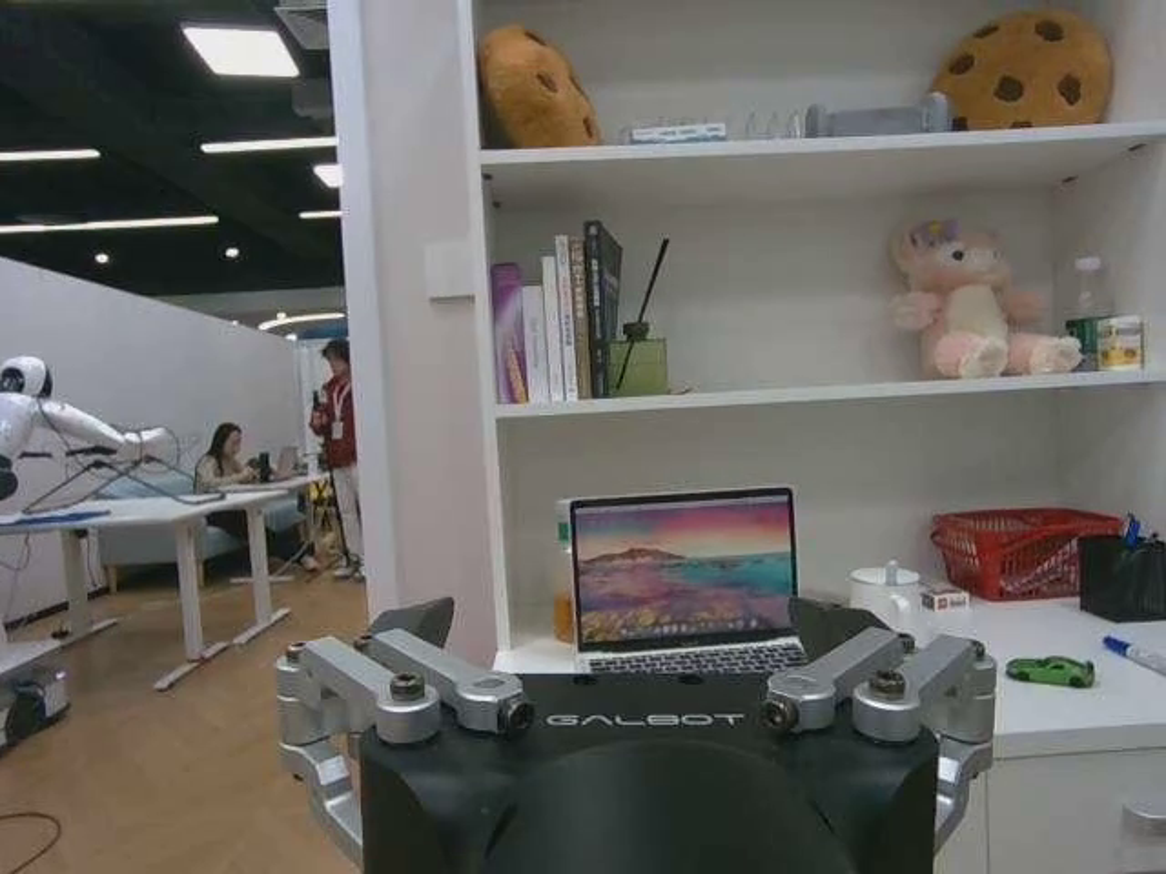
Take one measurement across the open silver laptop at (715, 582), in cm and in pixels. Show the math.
True size ≈ 29.9 cm
Edge pixels: (575, 591), (797, 578)
Size in pixels = √((797 - 575)² + (591 - 578)²) = 222 px
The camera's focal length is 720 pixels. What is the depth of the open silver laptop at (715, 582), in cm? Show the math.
Depth = focal length × true size / size in pixels = 720 × 29.9 / 222 = 97.0 cm
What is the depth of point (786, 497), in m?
0.96
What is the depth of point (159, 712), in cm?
278.3
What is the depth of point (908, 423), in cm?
125.8
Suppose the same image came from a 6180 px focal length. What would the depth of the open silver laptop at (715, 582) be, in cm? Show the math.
Depth = focal length × true size / size in pixels = 6180 × 29.9 / 222 = 832.4 cm
